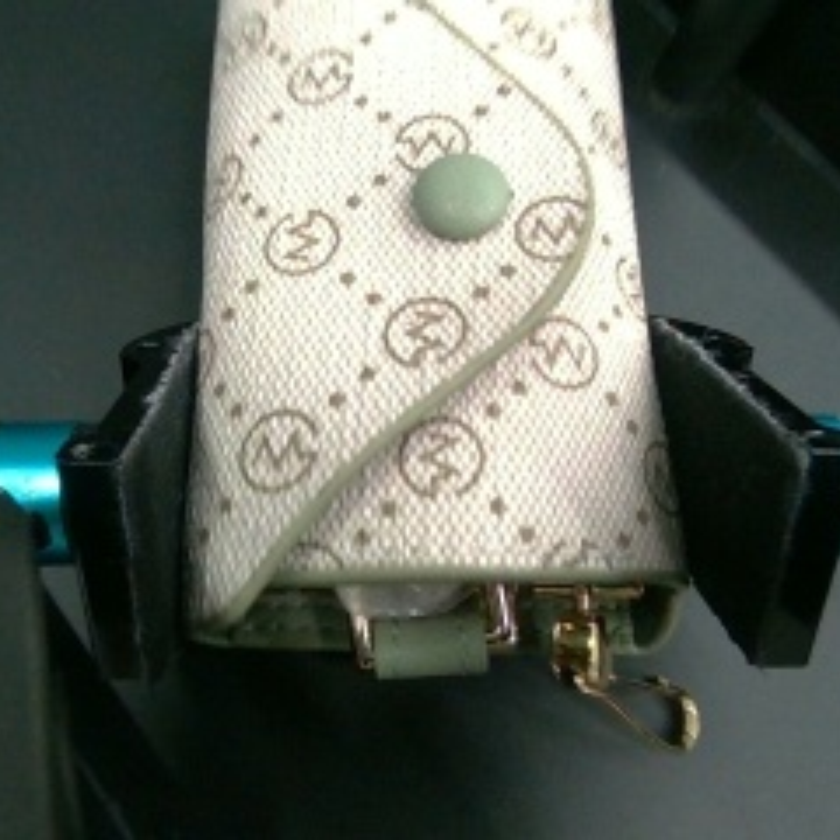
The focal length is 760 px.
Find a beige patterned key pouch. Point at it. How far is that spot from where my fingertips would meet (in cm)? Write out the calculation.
Where the fingertips would meet: pixel (426, 463), depth ≈ 11.2 cm
Beige patterned key pouch: pixel (432, 446), depth ≈ 8.0 cm
Forward = object depth - fingertip depth = 8.0 - 11.2 = -3.2 cm
Right of the fingertips ≈ -0.2 cm
Down from the fingertips ≈ -0.4 cm
Total distance = √(forward² + right² + down²) = √((-3.2)² + (-0.2)² + (-0.4)²) = 3.2 cm
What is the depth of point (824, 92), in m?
0.125
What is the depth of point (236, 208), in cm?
9.2
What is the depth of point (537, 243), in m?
0.087
